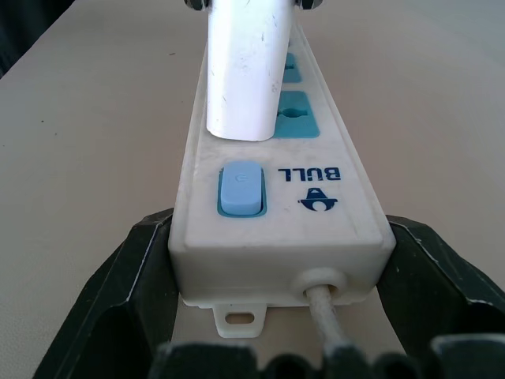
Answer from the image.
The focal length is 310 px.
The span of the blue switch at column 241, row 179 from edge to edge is 0.01m.
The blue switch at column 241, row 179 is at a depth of 0.08m.
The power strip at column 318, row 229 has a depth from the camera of 0.08m.
